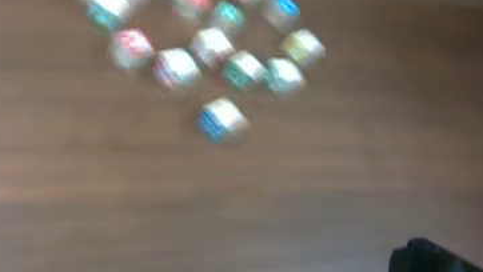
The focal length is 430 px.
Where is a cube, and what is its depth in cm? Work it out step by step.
Pixel: (224, 122)
Edge pixels: (205, 132), (237, 108)
Size in the image = √((237 − 205)² + (132 − 108)²) = 40 px
Real size ≈ 4.5 cm
Distance from the camera = focal length × real size ÷ size in the image = 430 × 4.5 ÷ 40 = 48.4 cm
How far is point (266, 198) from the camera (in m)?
0.47
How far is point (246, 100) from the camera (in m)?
0.53
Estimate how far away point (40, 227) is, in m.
0.37
